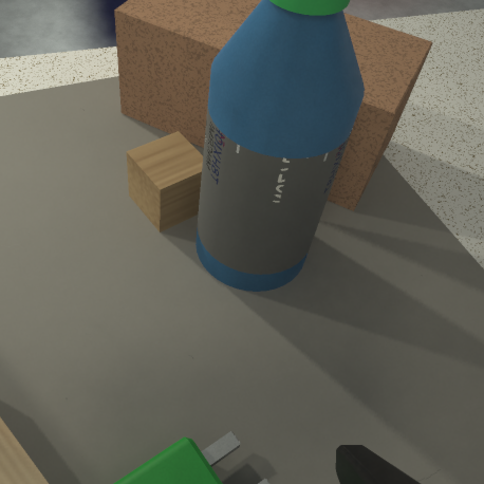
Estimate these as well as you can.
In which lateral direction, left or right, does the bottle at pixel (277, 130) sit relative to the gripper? The answer is right.
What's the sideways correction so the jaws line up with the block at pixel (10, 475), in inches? 2.3 inches left to line up with the block at pixel (10, 475).
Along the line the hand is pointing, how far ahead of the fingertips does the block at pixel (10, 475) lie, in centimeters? 5.1 centimeters along the approach axis.
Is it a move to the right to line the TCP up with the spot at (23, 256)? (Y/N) N
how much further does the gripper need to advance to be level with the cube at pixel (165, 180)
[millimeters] Approx. 146 millimeters.
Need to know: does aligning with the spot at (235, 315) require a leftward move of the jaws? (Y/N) N
